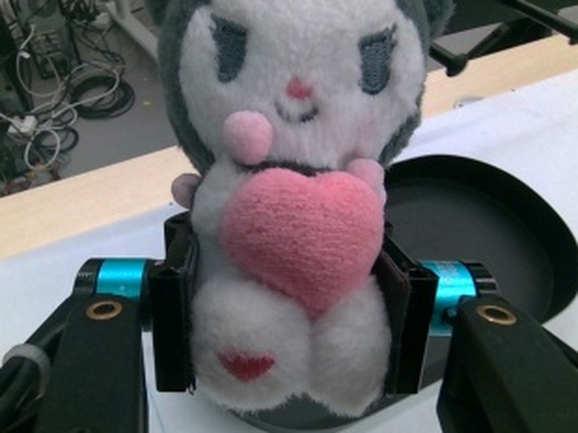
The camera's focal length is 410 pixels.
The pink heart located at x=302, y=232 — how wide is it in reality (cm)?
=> About 2.3 cm.
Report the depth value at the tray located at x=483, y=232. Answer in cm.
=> About 33.2 cm.
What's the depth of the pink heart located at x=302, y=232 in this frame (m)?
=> About 0.057 m.
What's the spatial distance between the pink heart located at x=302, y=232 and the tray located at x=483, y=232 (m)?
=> About 0.337 m.
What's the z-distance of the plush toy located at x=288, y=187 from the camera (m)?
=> About 0.059 m.
